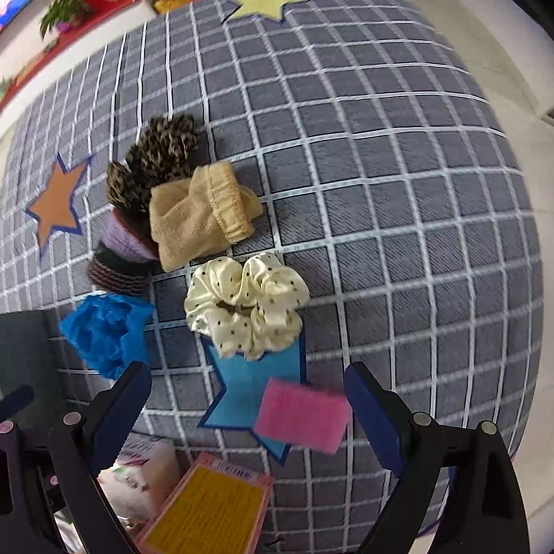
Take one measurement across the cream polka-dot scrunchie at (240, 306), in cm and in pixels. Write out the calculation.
True span ≈ 6.8 cm
Edge pixels: (244, 265), (251, 359)
Span in the image = √((251 − 244)² + (359 − 265)²) = 94 px
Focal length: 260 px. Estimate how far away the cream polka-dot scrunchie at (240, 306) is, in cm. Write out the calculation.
Distance from the camera = focal length × true span ÷ span in the image = 260 × 6.8 ÷ 94 = 18.8 cm
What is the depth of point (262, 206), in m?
0.203
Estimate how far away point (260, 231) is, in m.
0.204
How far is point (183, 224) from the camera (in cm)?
17.4
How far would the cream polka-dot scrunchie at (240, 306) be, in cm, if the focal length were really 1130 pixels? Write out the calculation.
Distance from the camera = focal length × true span ÷ span in the image = 1130 × 6.8 ÷ 94 = 81.7 cm
